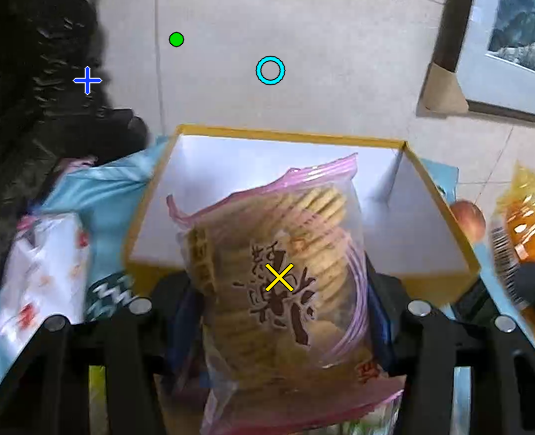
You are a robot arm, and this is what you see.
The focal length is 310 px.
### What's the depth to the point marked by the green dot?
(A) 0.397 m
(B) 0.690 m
A

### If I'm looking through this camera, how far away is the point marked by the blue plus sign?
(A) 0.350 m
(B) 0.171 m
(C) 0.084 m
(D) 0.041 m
A

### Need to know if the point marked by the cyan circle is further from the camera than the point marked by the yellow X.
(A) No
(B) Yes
B

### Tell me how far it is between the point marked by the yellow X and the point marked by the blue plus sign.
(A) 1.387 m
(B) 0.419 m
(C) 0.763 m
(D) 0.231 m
B

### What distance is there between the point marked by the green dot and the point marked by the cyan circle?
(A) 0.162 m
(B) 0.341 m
A

